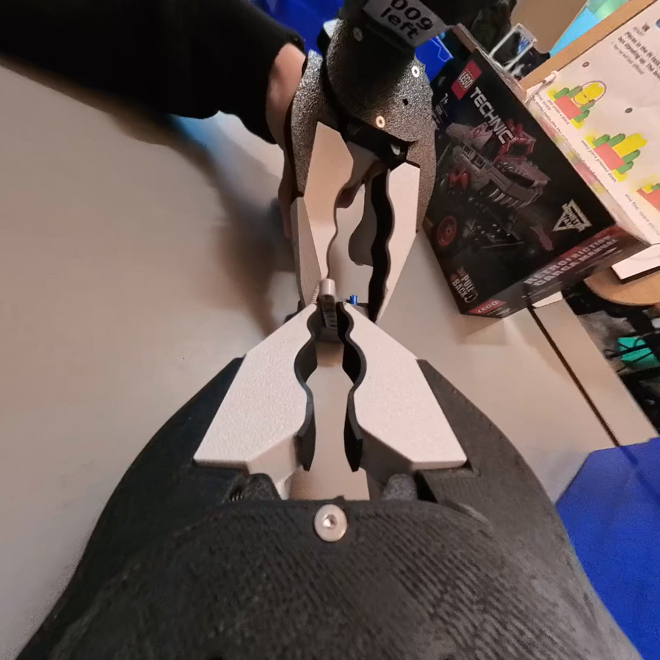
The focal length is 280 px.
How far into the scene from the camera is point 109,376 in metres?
0.13

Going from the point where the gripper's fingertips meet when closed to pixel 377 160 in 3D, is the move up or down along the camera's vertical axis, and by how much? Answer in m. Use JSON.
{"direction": "up", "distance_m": 0.096}

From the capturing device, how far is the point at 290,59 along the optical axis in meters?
0.18

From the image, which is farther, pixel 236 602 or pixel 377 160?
pixel 377 160

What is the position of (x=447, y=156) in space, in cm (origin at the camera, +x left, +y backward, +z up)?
(-14.2, -33.3, 20.9)

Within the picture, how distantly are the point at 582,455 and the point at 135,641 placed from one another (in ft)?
1.37

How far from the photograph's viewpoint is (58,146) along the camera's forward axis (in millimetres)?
171

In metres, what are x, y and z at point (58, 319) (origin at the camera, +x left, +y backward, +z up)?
(0.130, -0.133, 0.005)

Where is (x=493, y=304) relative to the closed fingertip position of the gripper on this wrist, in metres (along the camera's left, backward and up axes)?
(-0.177, -0.148, 0.014)

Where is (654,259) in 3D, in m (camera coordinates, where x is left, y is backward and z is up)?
(-0.342, -0.291, 0.074)

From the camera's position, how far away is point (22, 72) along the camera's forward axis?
0.594 ft

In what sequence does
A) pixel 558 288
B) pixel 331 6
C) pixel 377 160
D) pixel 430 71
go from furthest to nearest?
1. pixel 430 71
2. pixel 331 6
3. pixel 558 288
4. pixel 377 160

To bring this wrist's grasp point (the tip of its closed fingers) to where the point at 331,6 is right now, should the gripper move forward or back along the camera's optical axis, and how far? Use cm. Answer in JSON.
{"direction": "forward", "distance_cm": 21.6}

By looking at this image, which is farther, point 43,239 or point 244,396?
point 43,239

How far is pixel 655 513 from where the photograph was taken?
0.18 meters

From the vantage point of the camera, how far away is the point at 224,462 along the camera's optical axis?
63 millimetres

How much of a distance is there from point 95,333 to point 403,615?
16.4 centimetres

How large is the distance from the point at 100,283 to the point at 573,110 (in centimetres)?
53.5

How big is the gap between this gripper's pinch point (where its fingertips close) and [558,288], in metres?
0.29

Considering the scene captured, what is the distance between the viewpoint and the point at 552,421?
1.008ft

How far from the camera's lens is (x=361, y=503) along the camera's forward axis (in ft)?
0.17

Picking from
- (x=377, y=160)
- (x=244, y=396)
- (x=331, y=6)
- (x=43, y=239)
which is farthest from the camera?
(x=331, y=6)

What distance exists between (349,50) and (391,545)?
8.15 inches

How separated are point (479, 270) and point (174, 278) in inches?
11.25

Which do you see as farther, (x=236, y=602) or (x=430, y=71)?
(x=430, y=71)

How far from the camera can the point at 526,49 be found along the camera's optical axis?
143.6 cm

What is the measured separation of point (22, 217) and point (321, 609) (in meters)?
0.21
